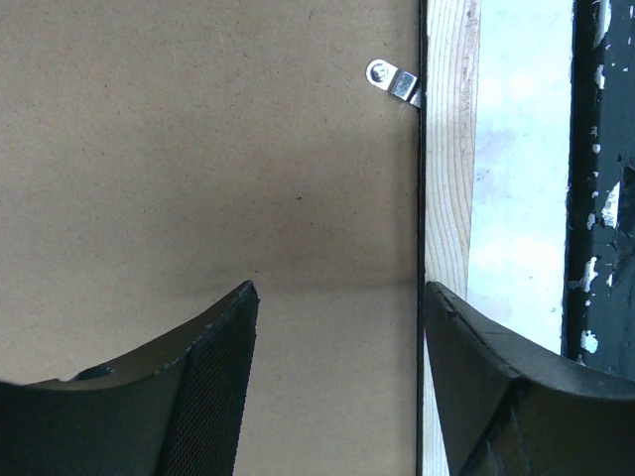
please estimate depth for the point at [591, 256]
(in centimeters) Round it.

16 cm

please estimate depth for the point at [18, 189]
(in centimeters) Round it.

16 cm

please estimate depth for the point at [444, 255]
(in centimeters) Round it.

16 cm

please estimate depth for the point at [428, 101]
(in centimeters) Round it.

14 cm

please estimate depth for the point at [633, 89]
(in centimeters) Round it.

14 cm

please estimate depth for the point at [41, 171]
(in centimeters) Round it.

16 cm

